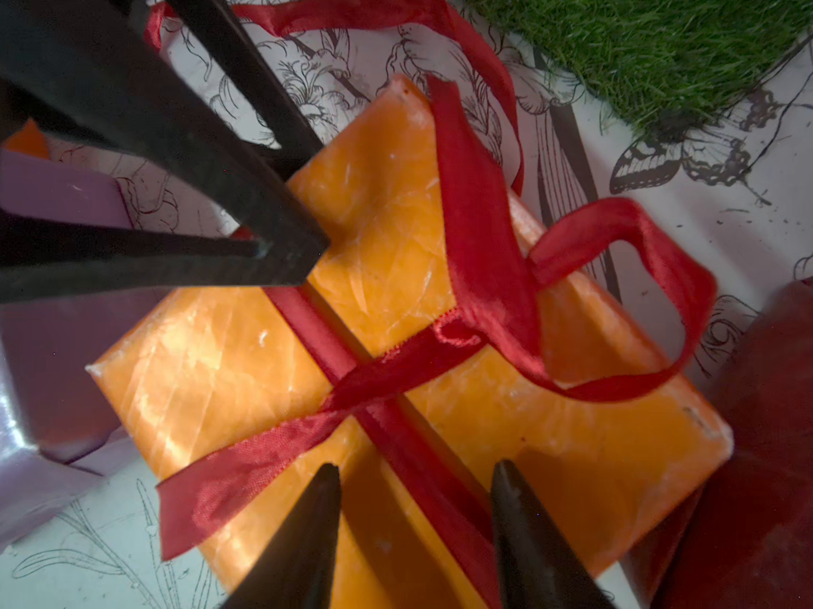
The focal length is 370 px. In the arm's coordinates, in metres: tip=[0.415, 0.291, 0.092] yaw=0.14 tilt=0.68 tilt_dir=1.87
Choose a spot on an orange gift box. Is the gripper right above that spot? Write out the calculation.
Orange gift box: at (211, 372)
Going straight down, the gripper lands at: (415, 485)
Gap right in the image: about -0.061 m
Gap up in the image: about 0.026 m
Image right, in the arm's axes = (cos(yaw), sin(yaw)) = (cos(0.14), sin(0.14)) = (0.990, 0.140)
Image up, in the arm's axes = (-sin(yaw), cos(yaw)) = (-0.140, 0.990)
Move = gap right * image right + gap up * image up = -0.061 * (0.990, 0.140) + 0.026 * (-0.140, 0.990) = (-0.064, 0.017) m
Goal = tip + move = (0.415, 0.291) + (-0.064, 0.017) = (0.351, 0.308) m
Length of the move = sqrt((-0.064)^2 + 0.017^2) = 0.066 m
Lined up (within 0.02 m)? 0.066 >= 0.02, so no
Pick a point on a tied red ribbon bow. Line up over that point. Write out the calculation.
Tied red ribbon bow: at (497, 279)
Going straight down, the gripper lands at: (415, 485)
Gap right in the image: about 0.021 m
Gap up in the image: about 0.048 m
Image right, in the arm's axes = (cos(yaw), sin(yaw)) = (cos(0.14), sin(0.14)) = (0.990, 0.140)
Image up, in the arm's axes = (-sin(yaw), cos(yaw)) = (-0.140, 0.990)
Move = gap right * image right + gap up * image up = 0.021 * (0.990, 0.140) + 0.048 * (-0.140, 0.990) = (0.014, 0.050) m
Goal = tip + move = (0.415, 0.291) + (0.014, 0.050) = (0.429, 0.341) m
Length of the move = sqrt(0.014^2 + 0.050^2) = 0.052 m
Lined up already (within 0.02 m)? 0.052 >= 0.02, so no
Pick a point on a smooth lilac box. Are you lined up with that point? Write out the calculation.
Smooth lilac box: at (15, 438)
Going straight down, the gripper lands at: (415, 485)
Gap right in the image: about -0.132 m
Gap up in the image: about 0.004 m
Image right, in the arm's axes = (cos(yaw), sin(yaw)) = (cos(0.14), sin(0.14)) = (0.990, 0.140)
Image up, in the arm's axes = (-sin(yaw), cos(yaw)) = (-0.140, 0.990)
Move = gap right * image right + gap up * image up = -0.132 * (0.990, 0.140) + 0.004 * (-0.140, 0.990) = (-0.131, -0.015) m
Goal = tip + move = (0.415, 0.291) + (-0.131, -0.015) = (0.284, 0.276) m
Length of the move = sqrt((-0.131)^2 + (-0.015)^2) = 0.132 m
Lined up (within 0.02 m)? 0.132 >= 0.02, so no
